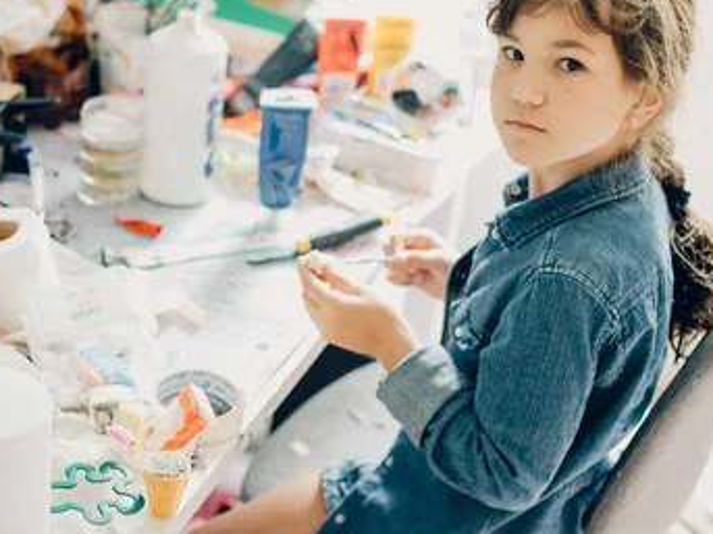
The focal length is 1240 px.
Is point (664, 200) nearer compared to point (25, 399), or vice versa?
point (25, 399)

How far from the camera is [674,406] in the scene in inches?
43.5

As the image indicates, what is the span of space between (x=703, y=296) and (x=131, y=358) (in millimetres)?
537

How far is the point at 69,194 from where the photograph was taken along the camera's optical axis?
1.46 metres

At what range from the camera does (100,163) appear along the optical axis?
1.44 m

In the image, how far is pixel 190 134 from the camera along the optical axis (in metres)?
1.42

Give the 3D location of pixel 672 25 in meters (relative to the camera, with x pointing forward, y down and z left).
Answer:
(1.07, -0.21, -0.27)

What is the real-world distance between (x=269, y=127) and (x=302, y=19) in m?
0.31

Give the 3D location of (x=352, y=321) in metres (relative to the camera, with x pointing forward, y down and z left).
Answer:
(1.17, 0.05, 0.00)

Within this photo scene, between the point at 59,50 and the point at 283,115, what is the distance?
0.36 metres

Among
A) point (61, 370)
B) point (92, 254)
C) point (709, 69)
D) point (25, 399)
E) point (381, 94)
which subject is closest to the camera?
point (25, 399)

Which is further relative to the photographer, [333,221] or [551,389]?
[333,221]

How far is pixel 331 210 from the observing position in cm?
150

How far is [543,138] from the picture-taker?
1099mm

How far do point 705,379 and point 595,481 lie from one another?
19 centimetres

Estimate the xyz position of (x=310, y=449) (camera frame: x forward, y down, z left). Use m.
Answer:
(1.65, 0.24, 0.06)

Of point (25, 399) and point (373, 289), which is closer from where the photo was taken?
point (25, 399)

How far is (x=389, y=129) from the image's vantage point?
1603mm

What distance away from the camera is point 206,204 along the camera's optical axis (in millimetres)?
1480

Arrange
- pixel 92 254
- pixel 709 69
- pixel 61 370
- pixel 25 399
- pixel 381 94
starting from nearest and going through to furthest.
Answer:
1. pixel 25 399
2. pixel 61 370
3. pixel 92 254
4. pixel 381 94
5. pixel 709 69

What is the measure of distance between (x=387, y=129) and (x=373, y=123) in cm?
2

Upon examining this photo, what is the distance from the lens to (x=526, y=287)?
40.7 inches

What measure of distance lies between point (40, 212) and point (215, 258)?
0.68 feet
